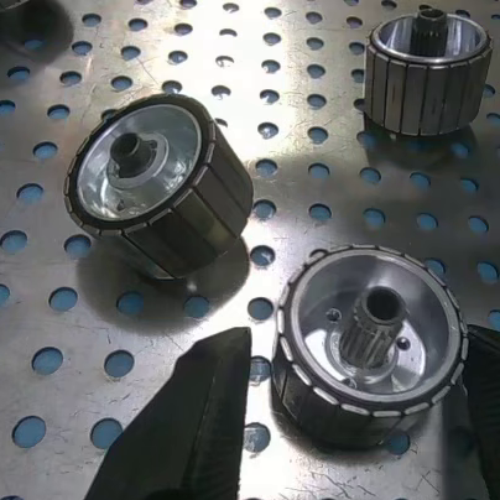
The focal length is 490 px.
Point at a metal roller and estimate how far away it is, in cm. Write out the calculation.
Position in the image: (370, 348)
Edge pixels: (284, 405), (437, 278)
Apparent size = √((437 - 284)² + (405 - 278)²) = 199 px
Actual size ≈ 4.3 cm
Depth = focal length × actual size / apparent size = 490 × 4.3 / 199 = 10.6 cm
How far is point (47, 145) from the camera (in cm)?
13.4
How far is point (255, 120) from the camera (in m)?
0.15
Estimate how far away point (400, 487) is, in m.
0.10
